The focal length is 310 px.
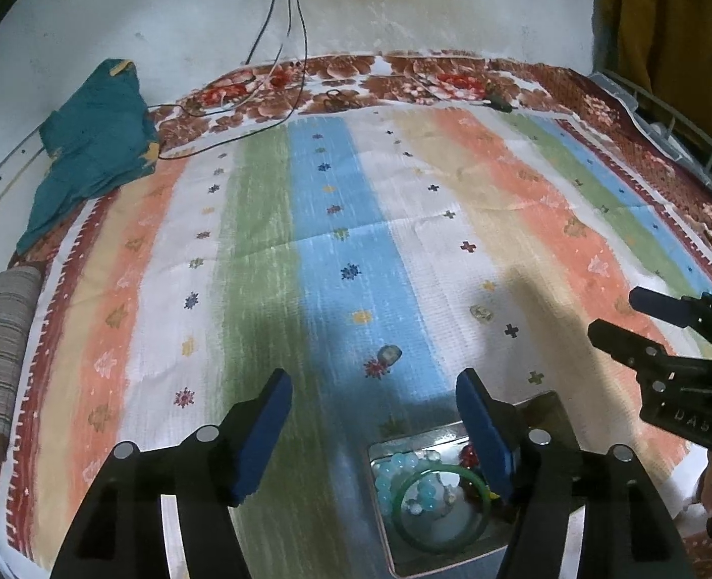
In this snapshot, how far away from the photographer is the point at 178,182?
1.627 ft

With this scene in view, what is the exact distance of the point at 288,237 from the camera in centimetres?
38.2

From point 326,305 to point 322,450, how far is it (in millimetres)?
145

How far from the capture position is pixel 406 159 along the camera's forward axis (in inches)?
19.00

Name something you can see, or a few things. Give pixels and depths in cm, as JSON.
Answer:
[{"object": "striped cloth", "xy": [267, 278], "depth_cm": 34.1}]

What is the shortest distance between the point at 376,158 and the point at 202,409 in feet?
1.46

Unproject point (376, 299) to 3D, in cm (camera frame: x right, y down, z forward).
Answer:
(2.1, 1.0, 31.8)

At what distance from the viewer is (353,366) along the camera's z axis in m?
0.27

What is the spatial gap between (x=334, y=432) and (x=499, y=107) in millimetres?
830

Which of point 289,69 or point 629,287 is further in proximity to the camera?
point 289,69

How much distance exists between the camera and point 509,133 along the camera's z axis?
563 mm

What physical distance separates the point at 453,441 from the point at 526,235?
282mm

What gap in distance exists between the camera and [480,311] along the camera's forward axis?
29.8 cm

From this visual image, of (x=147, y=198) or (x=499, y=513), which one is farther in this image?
(x=147, y=198)

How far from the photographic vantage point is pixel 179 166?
537mm

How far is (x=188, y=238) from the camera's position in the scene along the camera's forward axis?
39.3 cm

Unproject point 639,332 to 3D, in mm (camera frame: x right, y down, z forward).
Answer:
(348, 51, 260)

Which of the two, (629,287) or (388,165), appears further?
(388,165)
